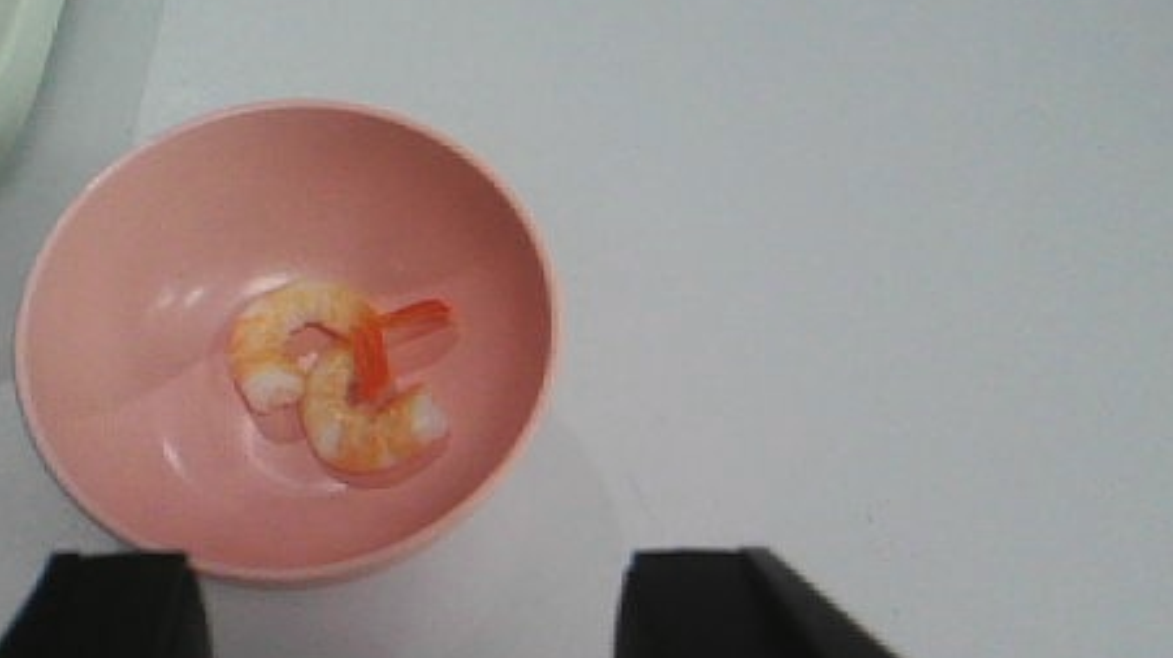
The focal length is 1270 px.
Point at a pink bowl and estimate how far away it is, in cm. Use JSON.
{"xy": [131, 388], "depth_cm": 35.6}
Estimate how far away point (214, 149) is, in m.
0.354
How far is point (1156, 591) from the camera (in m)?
0.338
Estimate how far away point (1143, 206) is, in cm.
39.8
